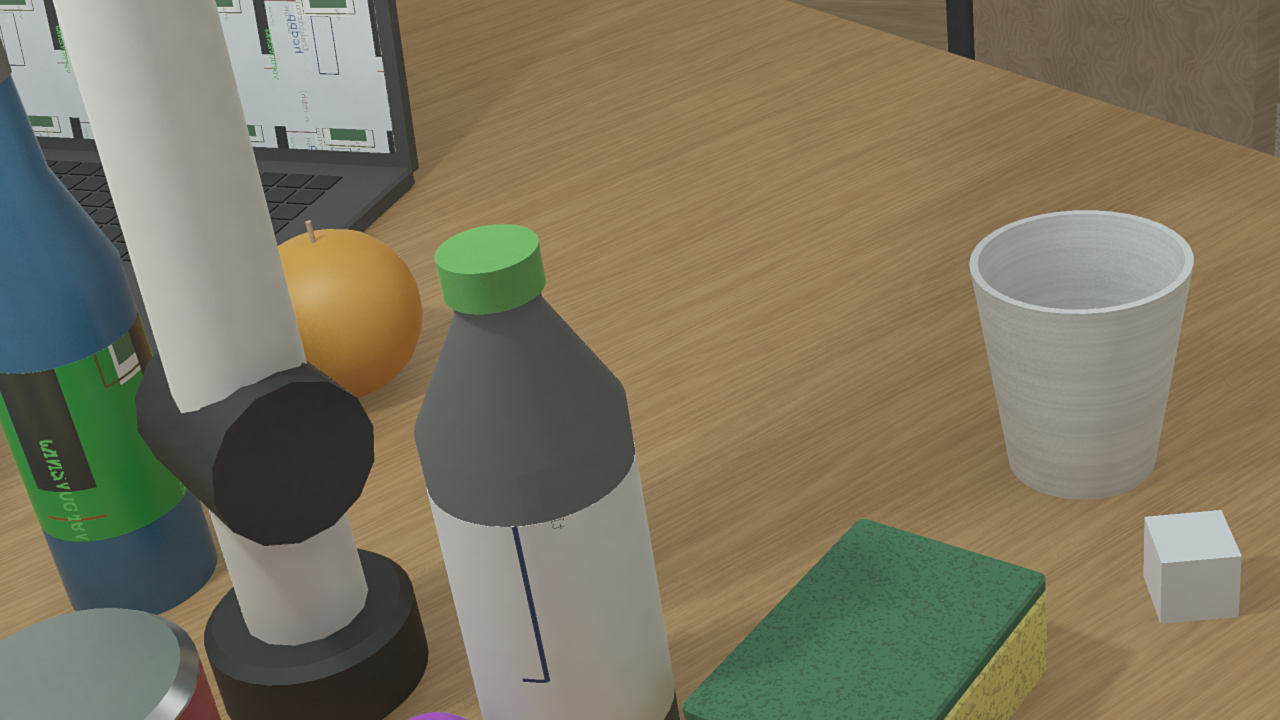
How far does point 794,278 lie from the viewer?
0.835 meters

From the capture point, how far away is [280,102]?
3.292 feet

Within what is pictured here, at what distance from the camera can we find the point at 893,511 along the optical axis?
66.4cm

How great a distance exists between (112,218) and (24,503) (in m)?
0.269

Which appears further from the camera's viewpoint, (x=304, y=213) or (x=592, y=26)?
(x=592, y=26)

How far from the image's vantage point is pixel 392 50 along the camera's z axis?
0.959 metres

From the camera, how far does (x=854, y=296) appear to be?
812mm

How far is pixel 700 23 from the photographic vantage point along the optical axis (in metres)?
1.160

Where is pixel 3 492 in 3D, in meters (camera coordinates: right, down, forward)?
(-0.283, 0.059, 0.766)

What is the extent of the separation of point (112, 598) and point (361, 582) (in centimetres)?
12.5

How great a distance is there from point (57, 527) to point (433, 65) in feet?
1.902

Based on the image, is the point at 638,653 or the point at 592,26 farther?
the point at 592,26

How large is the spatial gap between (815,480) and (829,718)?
7.31 inches

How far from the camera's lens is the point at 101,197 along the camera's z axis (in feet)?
3.309

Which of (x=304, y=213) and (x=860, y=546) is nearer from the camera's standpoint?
(x=860, y=546)

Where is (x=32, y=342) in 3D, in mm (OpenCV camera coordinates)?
(-214, -6, 606)

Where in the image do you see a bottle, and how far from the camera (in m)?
[538,499], 0.495 m

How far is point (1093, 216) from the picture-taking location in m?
0.662
